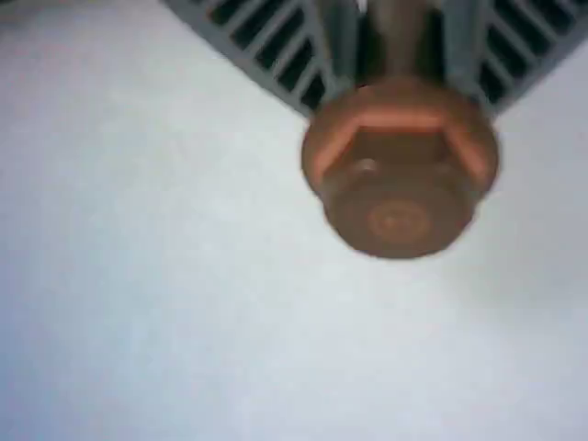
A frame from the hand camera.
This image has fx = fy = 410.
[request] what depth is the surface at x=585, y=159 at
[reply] 14.0 cm
